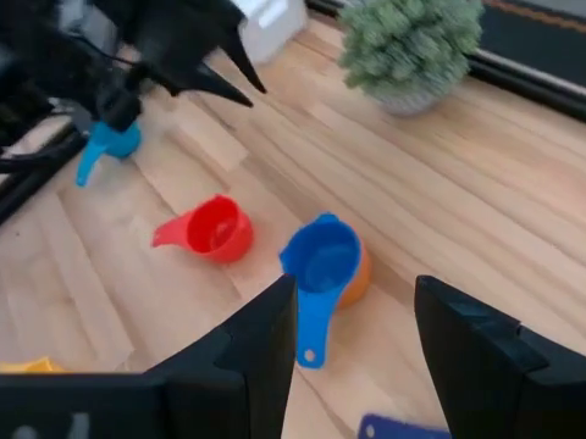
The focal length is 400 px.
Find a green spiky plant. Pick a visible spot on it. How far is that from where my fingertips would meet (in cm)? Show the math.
Where the fingertips would meet: pixel (361, 289), depth ≈ 10.9 cm
Green spiky plant: pixel (409, 37), depth ≈ 40.2 cm
Forward = object depth - fingertip depth = 40.2 - 10.9 = 29.3 cm
Right of the fingertips ≈ 7.8 cm
Down from the fingertips ≈ -20.8 cm
Distance = sqrt(forward^2 + right^2 + down^2) = sqrt(29.3^2 + 7.8^2 + (-20.8)^2) = 36.8 cm
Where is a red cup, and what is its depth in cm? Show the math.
Location: (211, 231)
Edge pixels: (199, 254), (212, 199)
Size in the image = sqrt((212 - 199)^2 + (254 - 199)^2) = 57 px
True size ≈ 6.8 cm
Distance from the camera = focal length * true size / size in the image = 400 * 6.8 / 57 = 47.7 cm
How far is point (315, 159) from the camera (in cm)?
51.6
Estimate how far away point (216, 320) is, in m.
0.457
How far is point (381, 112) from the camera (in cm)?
51.5
